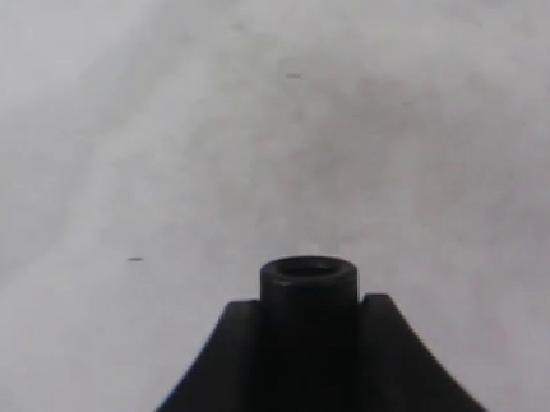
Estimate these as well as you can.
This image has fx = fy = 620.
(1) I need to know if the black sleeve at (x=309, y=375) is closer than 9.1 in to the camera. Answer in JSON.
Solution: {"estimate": true}
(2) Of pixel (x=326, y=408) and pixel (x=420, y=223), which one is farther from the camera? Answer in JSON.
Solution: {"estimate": "pixel (x=420, y=223)"}
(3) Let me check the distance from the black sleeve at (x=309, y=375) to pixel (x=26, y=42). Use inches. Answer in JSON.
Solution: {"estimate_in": 17.4}
